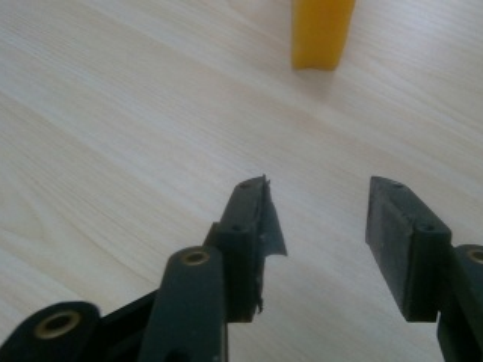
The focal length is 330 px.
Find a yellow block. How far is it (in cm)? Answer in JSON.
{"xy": [320, 15], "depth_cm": 16.1}
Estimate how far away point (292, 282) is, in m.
0.14
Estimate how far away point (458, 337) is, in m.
0.07
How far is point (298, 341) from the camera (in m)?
0.14
